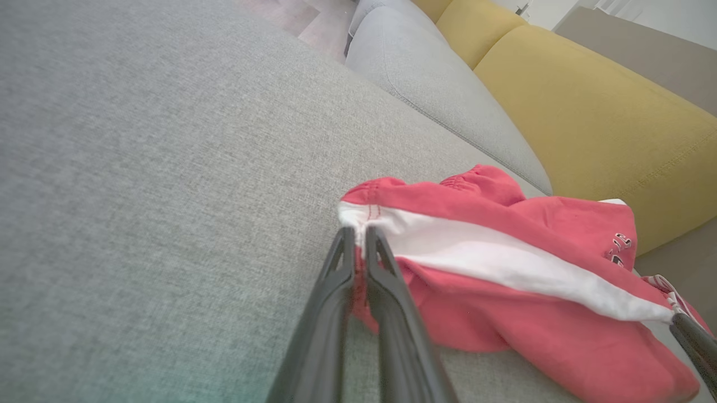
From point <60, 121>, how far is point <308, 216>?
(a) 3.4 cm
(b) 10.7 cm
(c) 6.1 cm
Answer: b
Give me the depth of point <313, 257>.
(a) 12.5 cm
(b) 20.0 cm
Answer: a
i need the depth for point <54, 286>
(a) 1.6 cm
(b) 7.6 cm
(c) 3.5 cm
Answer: b
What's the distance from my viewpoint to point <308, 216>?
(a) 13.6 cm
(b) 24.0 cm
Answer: a
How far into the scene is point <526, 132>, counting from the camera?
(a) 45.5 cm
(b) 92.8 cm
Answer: b
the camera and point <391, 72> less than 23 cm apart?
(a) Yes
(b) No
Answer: b
